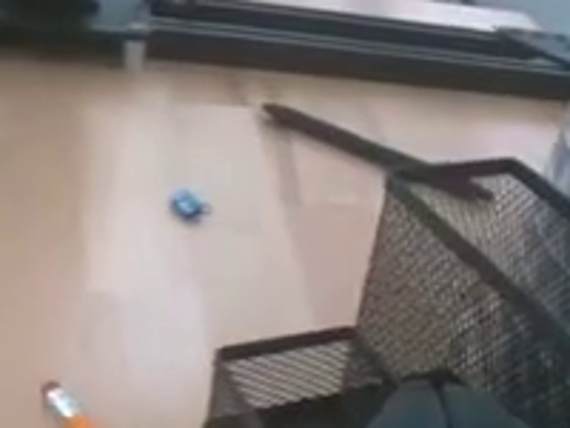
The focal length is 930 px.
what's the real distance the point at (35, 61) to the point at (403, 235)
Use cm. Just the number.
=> 34.2
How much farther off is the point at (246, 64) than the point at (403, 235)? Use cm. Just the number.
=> 31.8
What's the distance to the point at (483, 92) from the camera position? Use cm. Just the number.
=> 64.7
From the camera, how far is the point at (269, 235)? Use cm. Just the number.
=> 43.8
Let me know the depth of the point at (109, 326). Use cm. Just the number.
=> 36.1
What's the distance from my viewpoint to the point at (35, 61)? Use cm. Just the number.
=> 56.3
